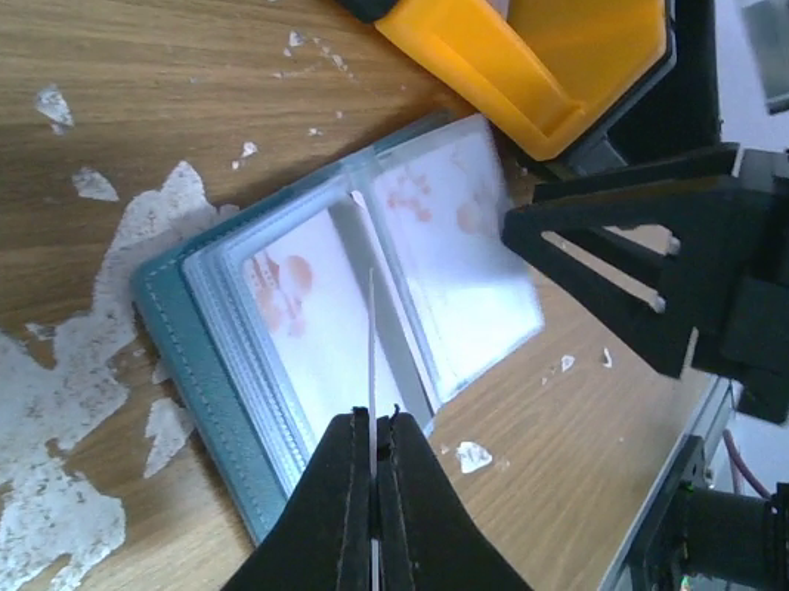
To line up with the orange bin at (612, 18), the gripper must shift right.
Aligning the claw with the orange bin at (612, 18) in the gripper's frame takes 4.1 inches to the right and 2.0 inches up.
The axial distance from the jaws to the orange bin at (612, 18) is 7.8 inches.
